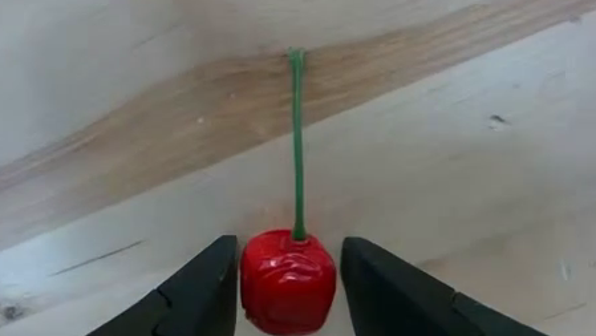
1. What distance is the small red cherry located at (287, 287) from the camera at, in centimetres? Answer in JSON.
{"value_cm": 9.6}
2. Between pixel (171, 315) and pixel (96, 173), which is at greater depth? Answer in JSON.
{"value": "pixel (96, 173)"}
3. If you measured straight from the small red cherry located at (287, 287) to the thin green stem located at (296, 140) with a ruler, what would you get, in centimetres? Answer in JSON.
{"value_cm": 3.4}
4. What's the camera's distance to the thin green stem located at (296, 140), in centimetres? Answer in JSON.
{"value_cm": 10.3}
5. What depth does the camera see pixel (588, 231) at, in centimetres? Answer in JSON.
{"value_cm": 11.3}
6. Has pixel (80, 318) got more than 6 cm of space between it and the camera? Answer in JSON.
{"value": true}
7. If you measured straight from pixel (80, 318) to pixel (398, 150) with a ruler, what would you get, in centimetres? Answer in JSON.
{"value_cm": 9.4}
